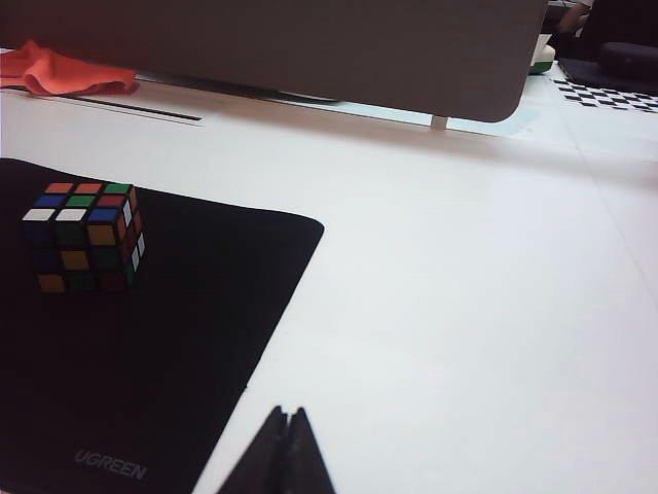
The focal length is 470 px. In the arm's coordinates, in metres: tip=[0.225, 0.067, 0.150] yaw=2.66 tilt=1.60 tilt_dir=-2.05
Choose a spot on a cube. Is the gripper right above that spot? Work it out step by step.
Cube: at (84, 235)
Spot straight below the gripper: below the image
Gap right in the image ≈ -0.147 m
Gap up in the image ≈ 0.195 m
Image right, in the arm's axes = (cos(yaw), sin(yaw)) = (cos(2.66), sin(2.66)) = (-0.886, 0.463)
Image up, in the arm's axes = (-sin(yaw), cos(yaw)) = (-0.463, -0.886)
Move = gap right * image right + gap up * image up = -0.147 * (-0.886, 0.463) + 0.195 * (-0.463, -0.886) = (0.040, -0.241) m
New position = tip + move = (0.225, 0.067) + (0.040, -0.241) = (0.265, -0.174) m
Length of the move = sqrt(0.040^2 + (-0.241)^2) = 0.244 m
Lined up (within 0.02 m)? 0.244 >= 0.02, so no
